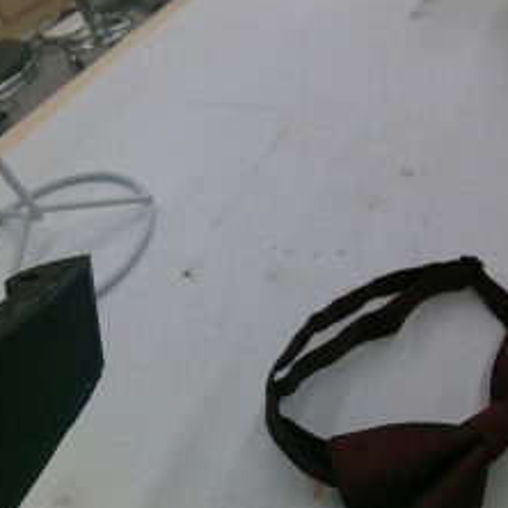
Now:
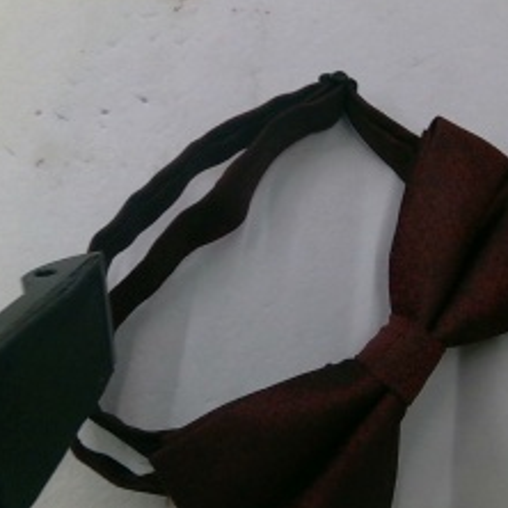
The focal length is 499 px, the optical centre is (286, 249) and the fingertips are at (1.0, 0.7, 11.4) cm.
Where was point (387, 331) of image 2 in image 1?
[486, 410]
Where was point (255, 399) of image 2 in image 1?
[391, 427]
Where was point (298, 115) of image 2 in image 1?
[442, 277]
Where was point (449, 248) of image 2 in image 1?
out of view
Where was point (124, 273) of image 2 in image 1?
[317, 344]
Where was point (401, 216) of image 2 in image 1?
[502, 346]
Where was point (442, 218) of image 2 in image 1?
out of view
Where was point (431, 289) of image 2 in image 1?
out of view
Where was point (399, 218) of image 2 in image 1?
[501, 348]
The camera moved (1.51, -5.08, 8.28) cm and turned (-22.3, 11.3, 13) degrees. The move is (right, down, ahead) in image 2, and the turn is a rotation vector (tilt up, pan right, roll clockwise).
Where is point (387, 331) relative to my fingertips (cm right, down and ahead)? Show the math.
Match in image 1: (486, 410)
Lens distortion: small
With the camera's turn undone = (486, 410) rotated by (22.3, -11.3, -13) degrees = (381, 174)
Disparity in y = 174 - 331 = -157 px
Pixels from centre = 174 - 249 = -75 px
Depth = (focal length * move down - pixels from centre * move ahead) / disparity = (499 * (-5.08) - (-75) * 8.28) / (-157) = (-2534.92 - (-621)) / (-157) = -1913.92 / (-157) = 12.2 cm
Right of the camera = (x - centre x) * depth / focal length = (387 - 286) * 12.2 / 499 = 2.5 cm
Down from the camera = (y - centre y) * depth / focal length = (331 - 249) * 12.2 / 499 = 2.0 cm
Offset = (right, down, depth) - fingertips = (2.5, 2.0, 12.2) - (1.0, 0.7, 11.4) = (1.5, 1.3, 0.8) cm
Would closing now pinch that exact spot? maybe
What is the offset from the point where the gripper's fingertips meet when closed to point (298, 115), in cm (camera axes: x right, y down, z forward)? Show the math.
Match in image 1: (442, 277)
Lens distortion: small
With the camera's turn undone = (442, 277) rotated by (22.3, -11.3, -13) degrees = (325, 54)
Disparity in y = 54 - 115 = -61 px
Pixels from centre = 54 - 249 = -195 px
Depth = (focal length * move down - pixels from centre * move ahead) / disparity = (499 * (-5.08) - (-195) * 8.28) / (-61) = (-2534.92 - (-1614.6)) / (-61) = -920.32 / (-61) = 15.1 cm
Right of the camera = (x - centre x) * depth / focal length = (298 - 286) * 15.1 / 499 = 0.4 cm
Down from the camera = (y - centre y) * depth / focal length = (115 - 249) * 15.1 / 499 = -4.1 cm
Offset = (right, down, depth) - fingertips = (0.4, -4.1, 15.1) - (1.0, 0.7, 11.4) = (-0.6, -4.8, 3.7) cm
Would closing now pinch that exact spot? no
